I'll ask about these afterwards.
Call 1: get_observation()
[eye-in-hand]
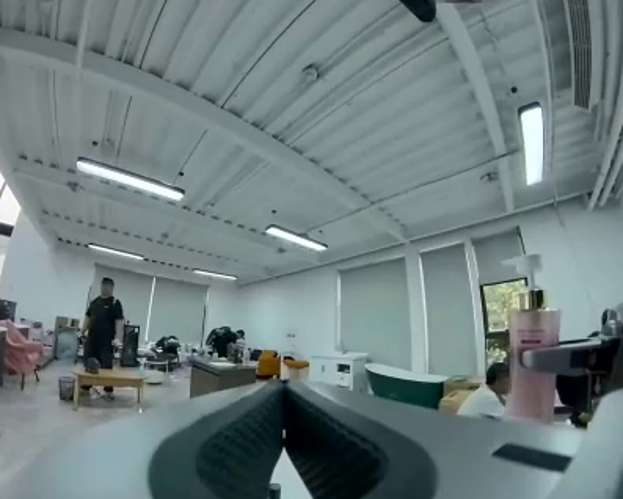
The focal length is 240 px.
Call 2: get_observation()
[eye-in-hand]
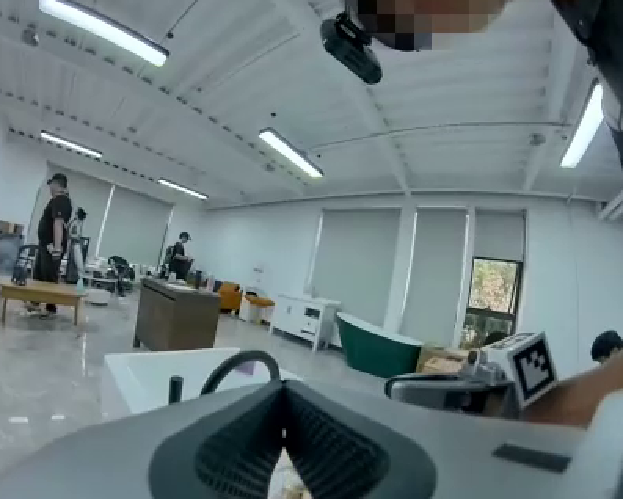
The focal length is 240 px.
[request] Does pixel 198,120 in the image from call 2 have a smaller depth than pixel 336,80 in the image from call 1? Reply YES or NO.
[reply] NO
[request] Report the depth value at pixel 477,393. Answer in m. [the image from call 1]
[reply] ~1.60 m
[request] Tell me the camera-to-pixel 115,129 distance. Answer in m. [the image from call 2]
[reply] ~2.92 m
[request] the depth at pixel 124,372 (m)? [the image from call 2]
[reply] ~0.61 m
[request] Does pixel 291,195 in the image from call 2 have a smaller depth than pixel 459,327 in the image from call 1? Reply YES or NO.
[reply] NO
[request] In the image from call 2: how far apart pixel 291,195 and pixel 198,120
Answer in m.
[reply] ~2.46 m
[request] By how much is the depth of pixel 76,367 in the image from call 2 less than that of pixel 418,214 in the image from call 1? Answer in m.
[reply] 2.35 m
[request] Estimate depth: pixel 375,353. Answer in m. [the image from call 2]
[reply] ~2.86 m
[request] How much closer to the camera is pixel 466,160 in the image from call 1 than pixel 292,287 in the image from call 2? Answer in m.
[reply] 2.20 m
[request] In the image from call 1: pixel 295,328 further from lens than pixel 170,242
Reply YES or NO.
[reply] YES
